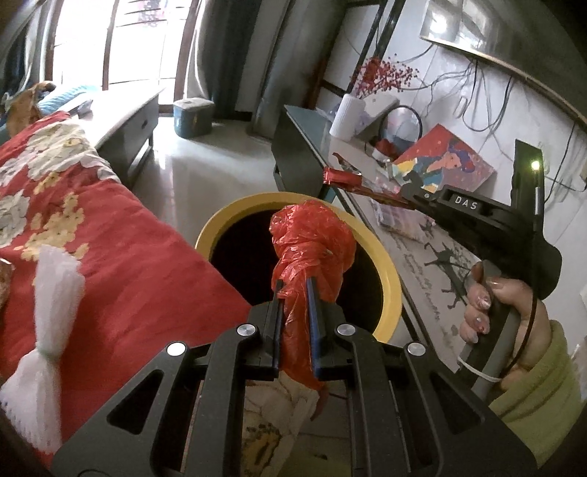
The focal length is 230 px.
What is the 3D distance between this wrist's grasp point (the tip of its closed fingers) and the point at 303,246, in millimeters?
30

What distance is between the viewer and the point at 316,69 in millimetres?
1366

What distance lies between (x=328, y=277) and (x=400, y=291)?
19.7cm

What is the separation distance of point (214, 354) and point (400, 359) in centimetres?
6.3

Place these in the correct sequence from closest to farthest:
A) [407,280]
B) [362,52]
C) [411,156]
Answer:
[407,280]
[411,156]
[362,52]

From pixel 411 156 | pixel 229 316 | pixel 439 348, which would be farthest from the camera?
pixel 411 156

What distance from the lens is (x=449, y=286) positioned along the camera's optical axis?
0.442 m

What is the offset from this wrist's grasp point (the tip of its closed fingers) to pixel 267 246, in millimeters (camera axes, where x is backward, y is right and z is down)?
(-245, -43, -14)

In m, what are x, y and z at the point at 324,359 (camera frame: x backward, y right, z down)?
(-0.066, 0.010, 0.041)

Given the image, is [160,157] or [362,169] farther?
[160,157]

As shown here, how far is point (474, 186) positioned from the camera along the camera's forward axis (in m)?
0.520

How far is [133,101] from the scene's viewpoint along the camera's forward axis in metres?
0.762

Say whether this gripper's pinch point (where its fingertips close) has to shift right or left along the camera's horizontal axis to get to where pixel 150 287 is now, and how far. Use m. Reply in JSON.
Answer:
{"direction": "left", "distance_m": 0.096}

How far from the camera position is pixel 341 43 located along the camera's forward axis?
3.926 feet

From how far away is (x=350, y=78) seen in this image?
45.75 inches

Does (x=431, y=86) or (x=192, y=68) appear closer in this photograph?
(x=431, y=86)

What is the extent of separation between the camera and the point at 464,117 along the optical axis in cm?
54.7

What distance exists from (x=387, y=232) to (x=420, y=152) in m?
0.420

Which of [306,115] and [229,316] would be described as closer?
[229,316]

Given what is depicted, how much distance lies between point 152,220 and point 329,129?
94.6cm

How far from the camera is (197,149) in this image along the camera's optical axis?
1349mm

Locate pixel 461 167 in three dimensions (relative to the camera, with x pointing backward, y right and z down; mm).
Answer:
(-564, 548, -216)

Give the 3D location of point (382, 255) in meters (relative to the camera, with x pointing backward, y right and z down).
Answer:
(-0.324, 0.136, 0.033)

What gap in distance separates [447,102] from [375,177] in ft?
1.460

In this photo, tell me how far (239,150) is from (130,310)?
59.02 inches

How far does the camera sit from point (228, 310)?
141 mm

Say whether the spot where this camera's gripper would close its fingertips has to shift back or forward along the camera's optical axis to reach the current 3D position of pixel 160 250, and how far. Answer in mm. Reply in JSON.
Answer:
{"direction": "forward", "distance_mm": 23}
